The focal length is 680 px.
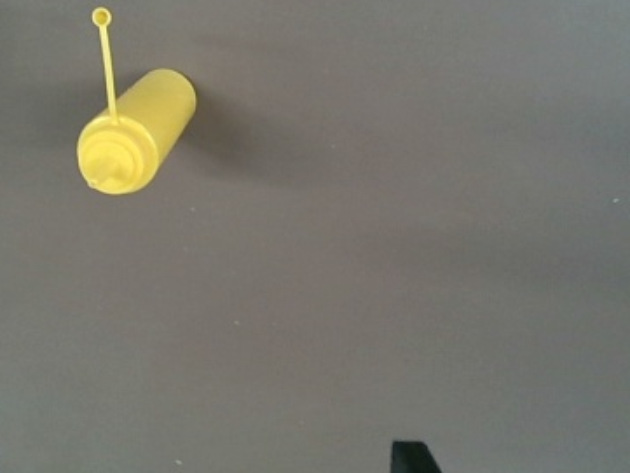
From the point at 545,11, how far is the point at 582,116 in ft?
0.270

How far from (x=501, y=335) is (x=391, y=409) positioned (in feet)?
0.386

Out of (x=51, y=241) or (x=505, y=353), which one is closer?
(x=51, y=241)

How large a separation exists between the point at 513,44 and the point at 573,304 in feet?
0.724

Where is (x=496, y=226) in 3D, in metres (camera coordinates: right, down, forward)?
(0.140, -0.009, 0.546)

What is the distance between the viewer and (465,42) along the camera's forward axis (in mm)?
487

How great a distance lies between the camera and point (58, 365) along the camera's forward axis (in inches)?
23.88

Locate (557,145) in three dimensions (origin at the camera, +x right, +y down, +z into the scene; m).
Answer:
(0.178, -0.068, 0.519)

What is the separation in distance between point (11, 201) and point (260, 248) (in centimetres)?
21.2

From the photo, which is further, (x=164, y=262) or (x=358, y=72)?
(x=164, y=262)

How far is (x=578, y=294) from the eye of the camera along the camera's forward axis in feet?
1.874

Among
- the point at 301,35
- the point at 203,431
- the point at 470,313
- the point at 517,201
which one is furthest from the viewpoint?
the point at 203,431

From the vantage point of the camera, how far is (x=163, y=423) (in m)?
0.633

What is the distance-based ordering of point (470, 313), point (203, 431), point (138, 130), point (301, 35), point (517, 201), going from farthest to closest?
point (203, 431) → point (470, 313) → point (517, 201) → point (301, 35) → point (138, 130)

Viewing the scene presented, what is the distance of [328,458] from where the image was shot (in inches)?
25.42

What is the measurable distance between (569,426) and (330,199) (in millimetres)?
302

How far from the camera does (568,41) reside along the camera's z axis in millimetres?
487

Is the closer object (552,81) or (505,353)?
(552,81)

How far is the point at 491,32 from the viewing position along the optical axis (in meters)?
0.484

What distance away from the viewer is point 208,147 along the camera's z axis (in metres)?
0.519

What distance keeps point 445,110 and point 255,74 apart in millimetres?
143

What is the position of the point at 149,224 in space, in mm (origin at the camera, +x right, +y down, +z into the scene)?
(-137, -10, 547)

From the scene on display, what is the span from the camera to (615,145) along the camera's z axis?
0.519 m
